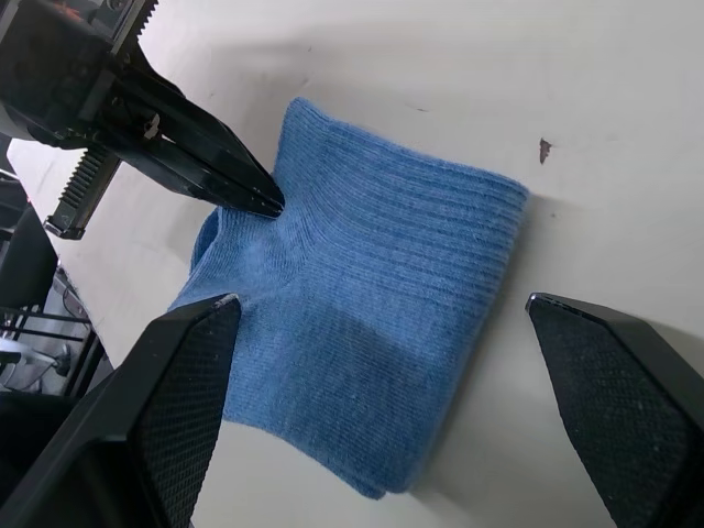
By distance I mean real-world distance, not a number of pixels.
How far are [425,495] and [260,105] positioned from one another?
0.547 feet

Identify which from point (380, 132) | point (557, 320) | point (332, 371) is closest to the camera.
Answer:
point (557, 320)

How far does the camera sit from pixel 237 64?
0.712 ft

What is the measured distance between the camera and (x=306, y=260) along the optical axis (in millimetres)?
136

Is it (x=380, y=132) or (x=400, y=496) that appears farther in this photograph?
(x=380, y=132)

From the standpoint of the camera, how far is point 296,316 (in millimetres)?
123

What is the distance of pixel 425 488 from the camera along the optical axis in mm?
97

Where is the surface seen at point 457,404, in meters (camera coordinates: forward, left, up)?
(0.098, -0.024, -0.033)

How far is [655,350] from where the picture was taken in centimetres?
6.7

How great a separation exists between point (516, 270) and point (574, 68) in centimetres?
5.4

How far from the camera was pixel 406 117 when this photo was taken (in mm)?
135

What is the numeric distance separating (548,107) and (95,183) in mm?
178

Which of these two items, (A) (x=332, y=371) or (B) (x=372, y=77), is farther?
(B) (x=372, y=77)

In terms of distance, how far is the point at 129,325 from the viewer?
210mm

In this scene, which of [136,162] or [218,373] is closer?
[218,373]

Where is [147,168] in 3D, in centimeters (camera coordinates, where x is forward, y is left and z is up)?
(16.1, 7.7, 3.4)

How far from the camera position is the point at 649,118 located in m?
0.09

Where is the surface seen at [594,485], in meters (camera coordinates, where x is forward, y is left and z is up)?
(0.083, -0.048, -0.044)

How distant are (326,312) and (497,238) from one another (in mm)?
49

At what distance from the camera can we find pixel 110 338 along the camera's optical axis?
0.717ft

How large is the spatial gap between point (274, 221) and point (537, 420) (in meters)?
0.11

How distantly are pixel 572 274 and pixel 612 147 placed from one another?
0.03 meters

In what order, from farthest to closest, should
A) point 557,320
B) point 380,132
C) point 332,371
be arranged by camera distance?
point 380,132 → point 332,371 → point 557,320
